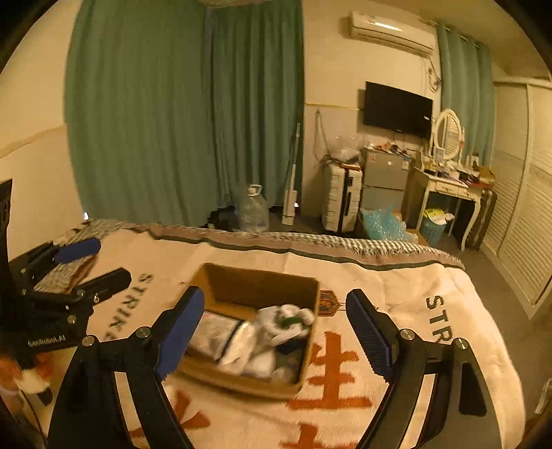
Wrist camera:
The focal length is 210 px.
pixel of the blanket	(397,294)
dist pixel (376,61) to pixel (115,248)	234.2 cm.
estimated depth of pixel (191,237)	61.3 cm.
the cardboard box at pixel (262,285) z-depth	37.7 cm.
